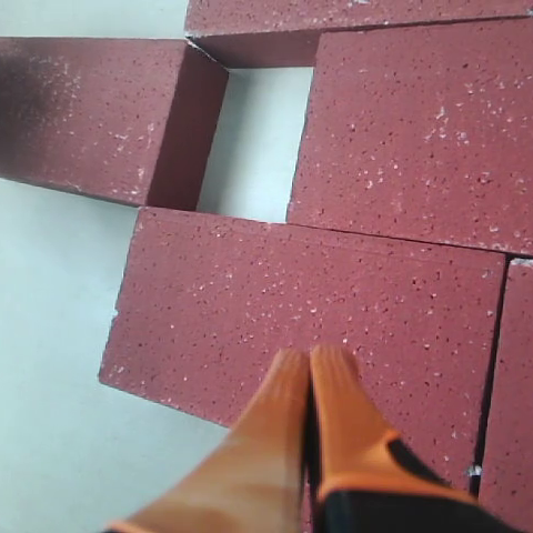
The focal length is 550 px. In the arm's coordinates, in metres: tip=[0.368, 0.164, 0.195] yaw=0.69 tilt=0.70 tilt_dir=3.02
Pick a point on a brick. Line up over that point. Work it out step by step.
Brick: pixel (512, 136)
Spot straight below the gripper: (478, 351)
Offset right in the picture ≈ 0.017 m
Offset up in the picture ≈ 0.105 m
Picture right, in the arm's axes = (cos(yaw), sin(yaw)) = (cos(0.69), sin(0.69)) = (0.771, 0.637)
Picture up, in the arm's axes = (-sin(yaw), cos(yaw)) = (-0.637, 0.771)
Move = offset right · picture right + offset up · picture up = 0.017 · (0.771, 0.637) + 0.105 · (-0.637, 0.771) = (-0.054, 0.092) m
Goal = tip + move = (0.368, 0.164) + (-0.054, 0.092) = (0.314, 0.256) m
Length of the move = √((-0.054)² + 0.092²) = 0.107 m
Lined up to begin with (within 0.02 m)? 0.107 ≥ 0.02, so no
